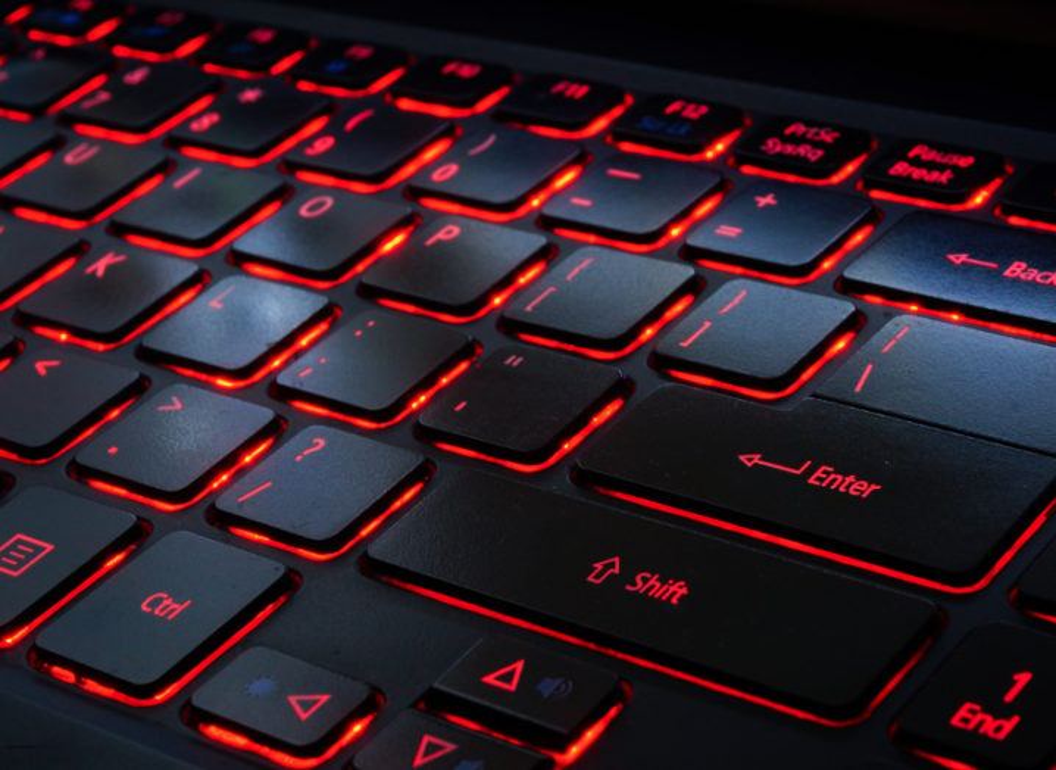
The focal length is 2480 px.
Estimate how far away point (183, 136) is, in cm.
28.0
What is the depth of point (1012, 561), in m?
0.198
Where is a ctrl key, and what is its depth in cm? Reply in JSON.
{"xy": [161, 620], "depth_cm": 20.8}
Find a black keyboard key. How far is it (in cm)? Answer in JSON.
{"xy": [659, 594], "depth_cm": 20.1}
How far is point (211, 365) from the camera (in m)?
0.238
